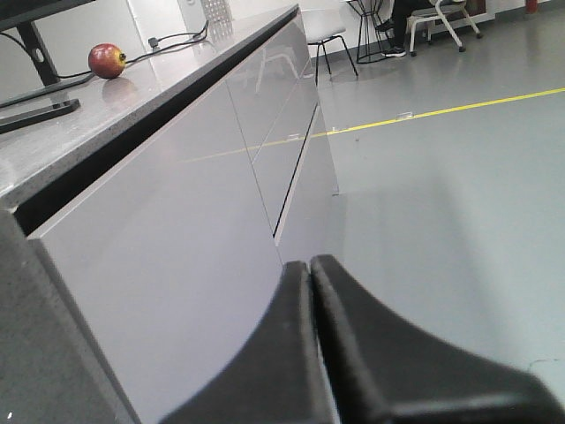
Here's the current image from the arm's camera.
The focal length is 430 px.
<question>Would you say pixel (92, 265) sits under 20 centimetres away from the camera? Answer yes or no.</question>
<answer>no</answer>
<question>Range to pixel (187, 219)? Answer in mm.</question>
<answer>598 millimetres</answer>
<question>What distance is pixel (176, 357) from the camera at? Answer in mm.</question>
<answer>522 millimetres</answer>
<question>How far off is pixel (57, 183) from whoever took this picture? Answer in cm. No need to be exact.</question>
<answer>40 centimetres</answer>
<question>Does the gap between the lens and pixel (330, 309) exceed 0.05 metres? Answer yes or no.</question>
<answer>yes</answer>
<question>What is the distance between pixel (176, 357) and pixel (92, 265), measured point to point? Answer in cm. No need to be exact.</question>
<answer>18 centimetres</answer>
